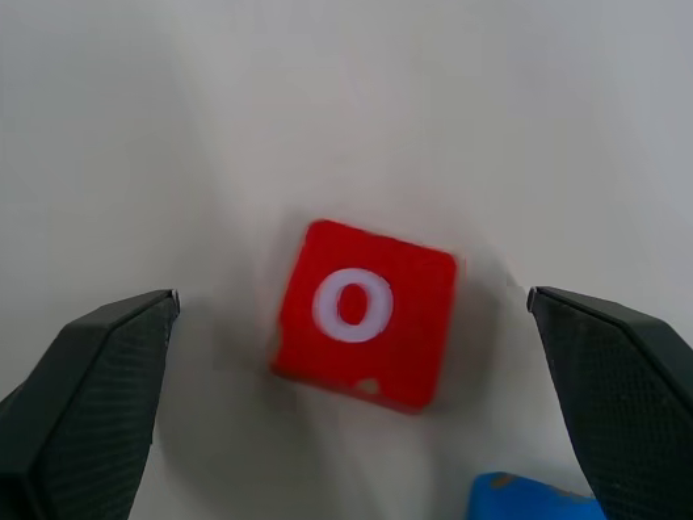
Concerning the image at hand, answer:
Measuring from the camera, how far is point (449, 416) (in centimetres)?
10.0

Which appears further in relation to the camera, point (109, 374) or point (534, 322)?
point (534, 322)

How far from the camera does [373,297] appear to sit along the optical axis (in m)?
0.096

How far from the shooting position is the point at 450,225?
0.113m

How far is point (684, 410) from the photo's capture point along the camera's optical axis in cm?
6.1

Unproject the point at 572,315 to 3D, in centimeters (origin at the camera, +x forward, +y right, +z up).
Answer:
(8.6, 3.7, -0.9)

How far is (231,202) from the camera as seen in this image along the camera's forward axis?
0.112 m

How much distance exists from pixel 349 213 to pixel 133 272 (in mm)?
47

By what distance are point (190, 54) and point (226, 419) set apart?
0.279 feet

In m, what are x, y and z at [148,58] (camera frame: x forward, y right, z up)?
(0.122, -0.047, 0.048)

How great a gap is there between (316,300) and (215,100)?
0.056 meters

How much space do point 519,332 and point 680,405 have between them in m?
0.044

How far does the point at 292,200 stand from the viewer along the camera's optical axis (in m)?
0.113

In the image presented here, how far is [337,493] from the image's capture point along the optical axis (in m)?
0.095

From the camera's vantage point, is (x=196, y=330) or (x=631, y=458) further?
(x=196, y=330)

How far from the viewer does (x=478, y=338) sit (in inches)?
4.15

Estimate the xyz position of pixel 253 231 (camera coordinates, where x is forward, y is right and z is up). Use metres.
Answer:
(0.110, -0.020, 0.006)

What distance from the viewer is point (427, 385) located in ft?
0.304

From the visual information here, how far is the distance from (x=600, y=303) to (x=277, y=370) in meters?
0.057

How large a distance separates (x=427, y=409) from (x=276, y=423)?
29 millimetres

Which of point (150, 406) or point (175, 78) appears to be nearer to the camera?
point (150, 406)
